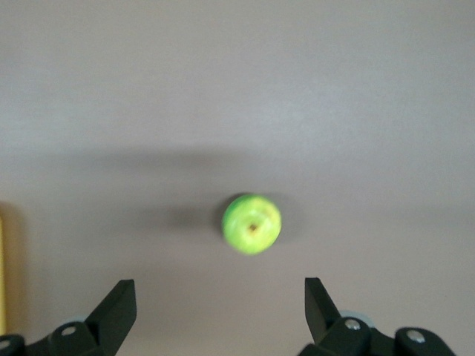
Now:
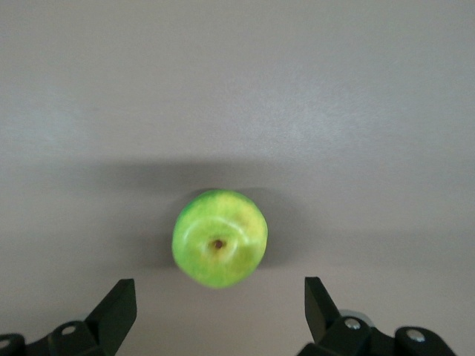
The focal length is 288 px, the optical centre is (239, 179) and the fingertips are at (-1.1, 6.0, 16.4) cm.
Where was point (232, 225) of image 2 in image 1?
[261, 216]
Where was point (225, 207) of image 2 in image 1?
[257, 205]
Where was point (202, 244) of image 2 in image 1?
[244, 227]
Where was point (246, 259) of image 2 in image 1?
[269, 237]
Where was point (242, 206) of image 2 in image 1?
[267, 204]
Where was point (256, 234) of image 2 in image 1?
[275, 222]
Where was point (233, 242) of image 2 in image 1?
[261, 226]
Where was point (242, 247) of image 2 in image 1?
[266, 230]
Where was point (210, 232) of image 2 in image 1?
[249, 220]
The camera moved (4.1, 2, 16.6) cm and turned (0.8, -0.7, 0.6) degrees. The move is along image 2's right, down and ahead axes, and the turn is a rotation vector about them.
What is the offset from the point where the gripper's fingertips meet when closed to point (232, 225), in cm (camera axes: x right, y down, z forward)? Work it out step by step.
In image 1: (261, 216)
Lens distortion: small
Without the rotation = (261, 216) rotated by (-0.8, 0.7, -0.6) degrees = (265, 220)
Disparity in x = 265 − 232 = 33 px
Pixels from centre = 265 − 239 = 26 px
Depth = (focal length × move right − pixels from centre × move ahead) / disparity = (288 × 4.1 − 26 × 16.6) / 33 = (1180.8 − 431.6) / 33 = 749.2 / 33 = 22.7 cm
Right of the camera = (x − centre x) × depth / focal length = (232 − 239) × 22.7 / 288 = -0.6 cm
Down from the camera = (y − centre y) × depth / focal length = (225 − 179) × 22.7 / 288 = 3.6 cm
Offset = (right, down, depth) − fingertips = (-0.6, 3.6, 22.7) − (-1.1, 6.0, 16.4) = (0.5, -2.4, 6.3) cm
Is that point where the fingertips would close? no
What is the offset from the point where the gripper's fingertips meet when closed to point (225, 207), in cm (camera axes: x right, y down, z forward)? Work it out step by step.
In image 1: (257, 205)
Lens distortion: small
Without the rotation = (257, 205) rotated by (-0.8, 0.7, -0.6) degrees = (261, 209)
Disparity in x = 261 − 225 = 36 px
Pixels from centre = 261 − 239 = 22 px
Depth = (focal length × move right − pixels from centre × move ahead) / disparity = (288 × 4.1 − 22 × 16.6) / 36 = (1180.8 − 365.2) / 36 = 815.6 / 36 = 22.7 cm
Right of the camera = (x − centre x) × depth / focal length = (225 − 239) × 22.7 / 288 = -1.1 cm
Down from the camera = (y − centre y) × depth / focal length = (207 − 179) × 22.7 / 288 = 2.2 cm
Offset = (right, down, depth) − fingertips = (-1.1, 2.2, 22.7) − (-1.1, 6.0, 16.4) = (0.0, -3.8, 6.3) cm
Is that point where the fingertips would close? no
